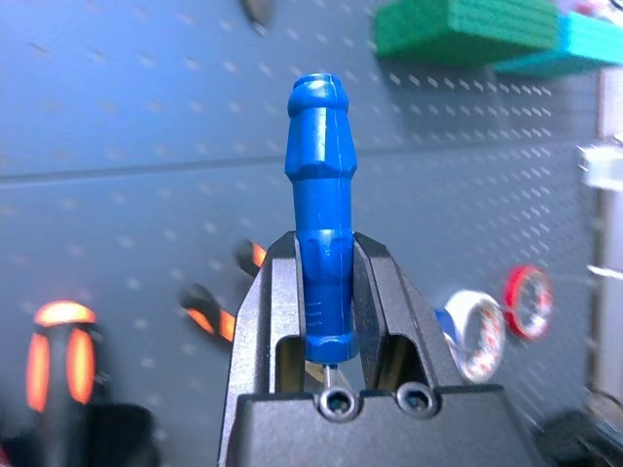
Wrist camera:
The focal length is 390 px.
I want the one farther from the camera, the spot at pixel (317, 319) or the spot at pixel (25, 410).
The spot at pixel (25, 410).
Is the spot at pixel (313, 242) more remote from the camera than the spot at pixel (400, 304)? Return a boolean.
True
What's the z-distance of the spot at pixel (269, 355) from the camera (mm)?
77 millimeters.
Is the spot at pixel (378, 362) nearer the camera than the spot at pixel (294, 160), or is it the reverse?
The spot at pixel (378, 362).
